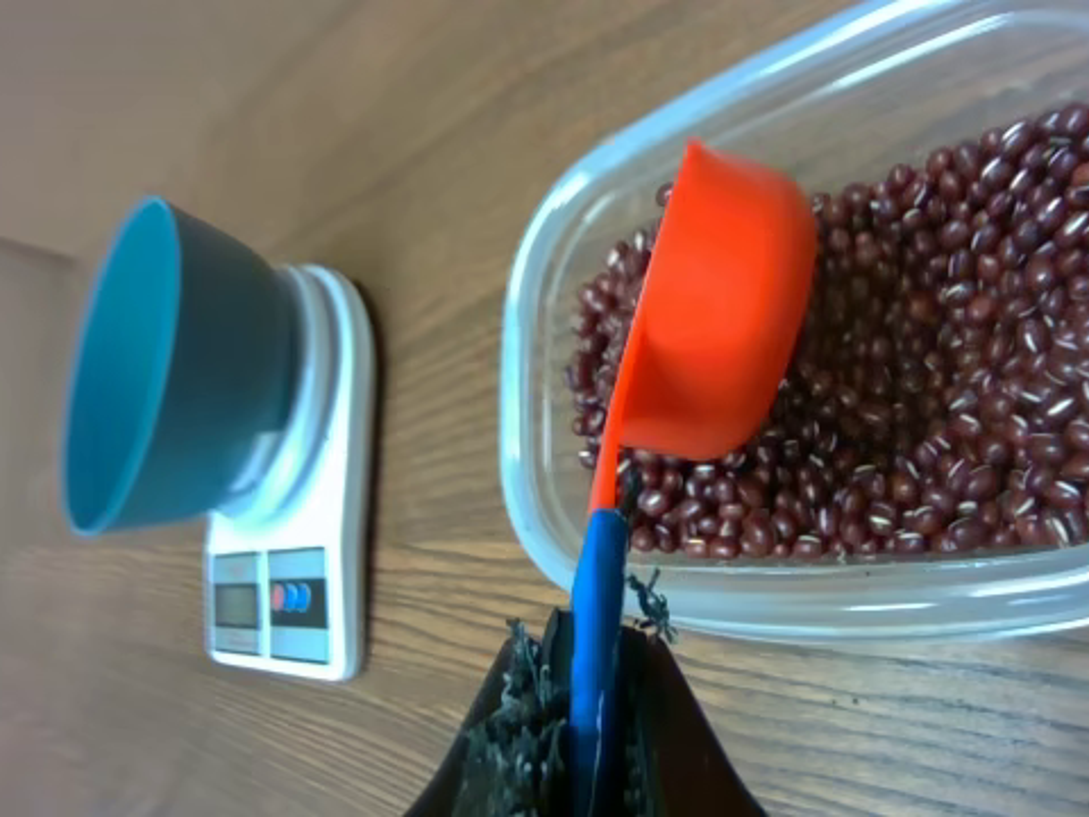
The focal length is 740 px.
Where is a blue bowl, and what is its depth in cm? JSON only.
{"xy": [189, 339], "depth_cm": 30.8}
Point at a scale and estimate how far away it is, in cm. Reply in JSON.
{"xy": [284, 532], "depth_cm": 37.9}
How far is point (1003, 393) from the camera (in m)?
0.16
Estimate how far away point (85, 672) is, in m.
0.63
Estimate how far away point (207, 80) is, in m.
0.60
